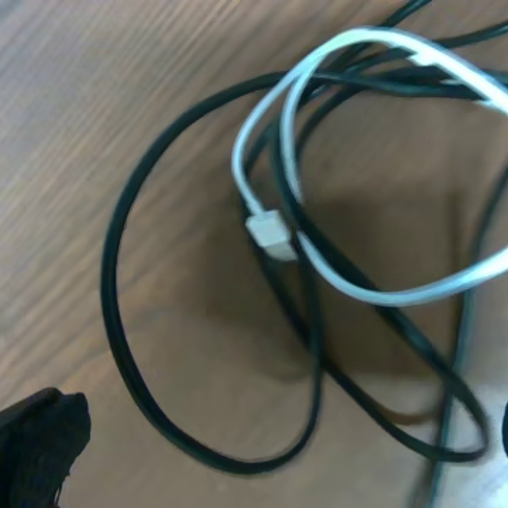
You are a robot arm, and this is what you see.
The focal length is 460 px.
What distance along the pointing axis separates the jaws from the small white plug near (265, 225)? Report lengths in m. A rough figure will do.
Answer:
approximately 0.11 m
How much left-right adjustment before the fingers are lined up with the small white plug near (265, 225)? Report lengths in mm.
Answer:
left by 13 mm
